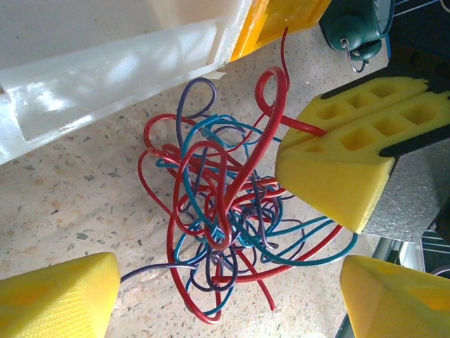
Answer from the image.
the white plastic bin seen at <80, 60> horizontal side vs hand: left
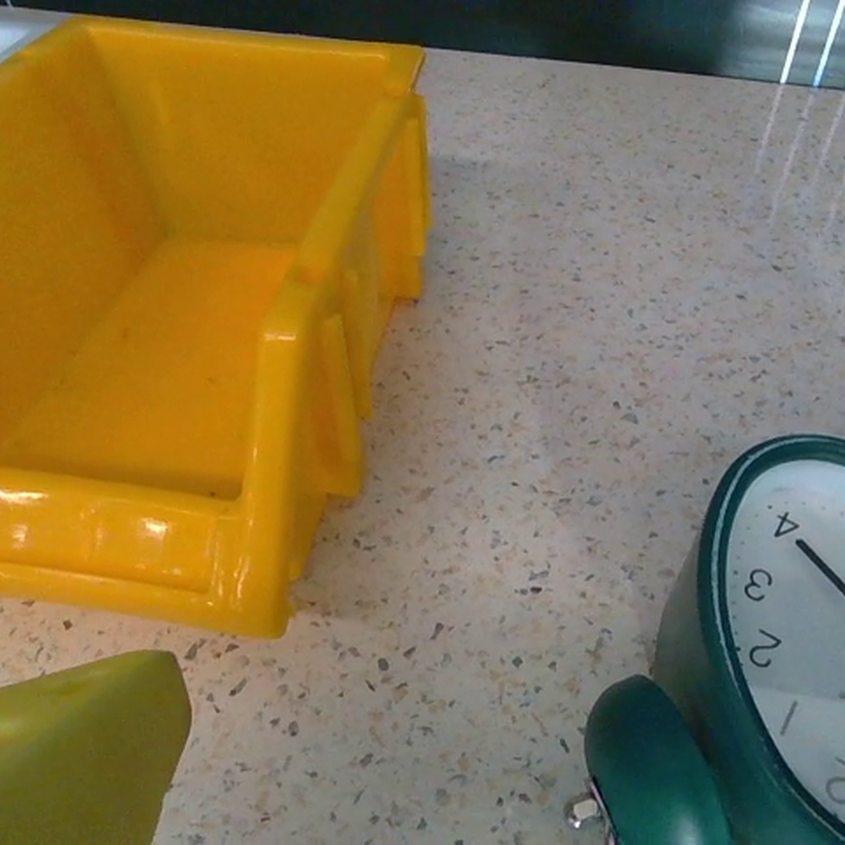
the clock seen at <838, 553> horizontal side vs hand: right
